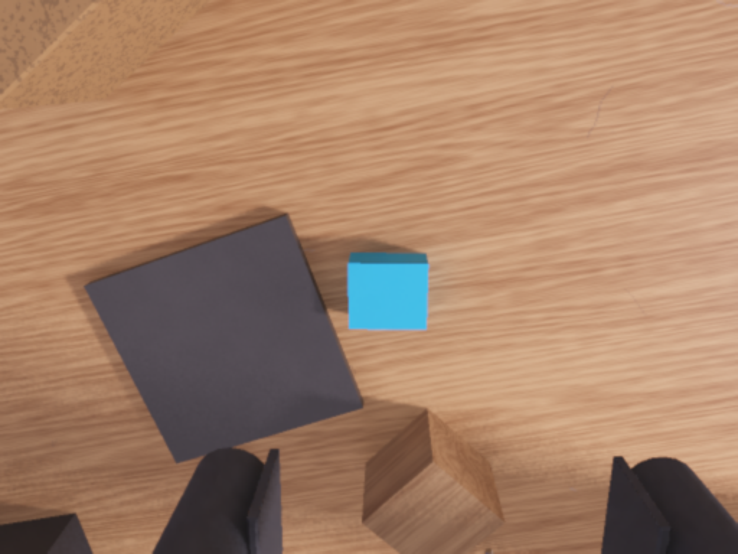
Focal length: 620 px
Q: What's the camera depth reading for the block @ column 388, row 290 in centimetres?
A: Approx. 21 centimeters
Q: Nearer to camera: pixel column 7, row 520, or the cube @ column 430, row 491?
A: The cube @ column 430, row 491
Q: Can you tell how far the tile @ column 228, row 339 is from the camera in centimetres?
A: Approx. 23 centimeters
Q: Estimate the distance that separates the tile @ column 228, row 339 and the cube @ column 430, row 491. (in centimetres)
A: Approx. 9 centimeters
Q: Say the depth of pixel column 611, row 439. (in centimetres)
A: Approx. 24 centimeters
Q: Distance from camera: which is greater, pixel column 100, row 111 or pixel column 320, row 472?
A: Pixel column 320, row 472
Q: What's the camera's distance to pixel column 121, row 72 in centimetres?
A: Approx. 20 centimeters
